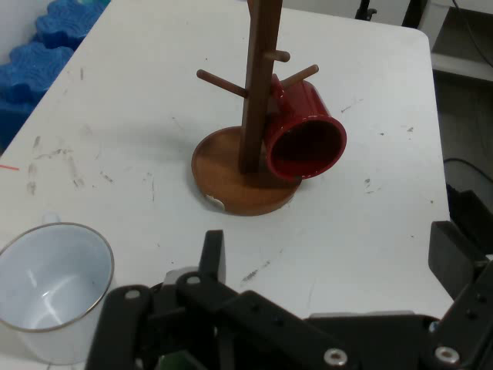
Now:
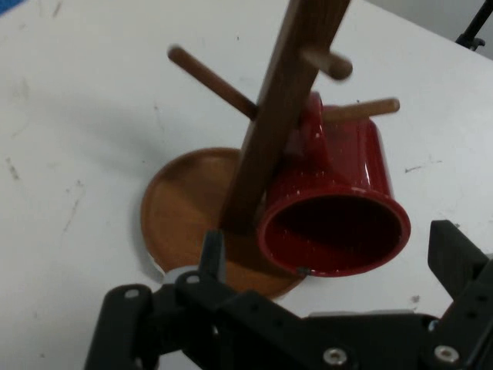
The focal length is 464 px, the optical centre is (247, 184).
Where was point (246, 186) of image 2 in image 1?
[251, 138]
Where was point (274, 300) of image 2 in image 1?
[286, 202]
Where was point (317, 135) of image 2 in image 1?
[281, 96]
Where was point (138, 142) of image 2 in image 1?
[171, 141]
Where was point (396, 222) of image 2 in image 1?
[337, 130]
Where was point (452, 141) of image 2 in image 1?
[367, 85]
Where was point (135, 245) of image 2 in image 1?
[195, 197]
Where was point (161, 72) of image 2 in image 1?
[167, 95]
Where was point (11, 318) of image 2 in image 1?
[145, 250]
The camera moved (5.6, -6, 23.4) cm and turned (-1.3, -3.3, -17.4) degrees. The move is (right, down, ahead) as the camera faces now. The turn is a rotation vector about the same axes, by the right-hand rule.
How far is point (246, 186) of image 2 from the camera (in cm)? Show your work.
Same point in image 1: (251, 138)
Lens distortion: small
With the camera's turn undone = (251, 138) rotated by (1.3, 3.3, 17.4) degrees = (293, 135)
Disparity in y = 135 − 186 = -51 px
Pixels from centre = 135 − 184 = -49 px
Depth = (focal length × move down − pixels from centre × move ahead) ÷ disparity = (464 × (-6) − (-49) × 23.4) ÷ (-51) = (-2784 − (-1146.6)) ÷ (-51) = -1637.4 ÷ (-51) = 32.1 cm
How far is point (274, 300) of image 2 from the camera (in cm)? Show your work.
Same point in image 1: (286, 202)
Lens distortion: small
With the camera's turn undone = (286, 202) rotated by (1.3, 3.3, 17.4) degrees = (307, 207)
Disparity in y = 207 − 300 = -93 px
Pixels from centre = 207 − 184 = 23 px
Depth = (focal length × move down − pixels from centre × move ahead) ÷ disparity = (464 × (-6) − 23 × 23.4) ÷ (-93) = (-2784 − 538.2) ÷ (-93) = -3322.2 ÷ (-93) = 35.7 cm
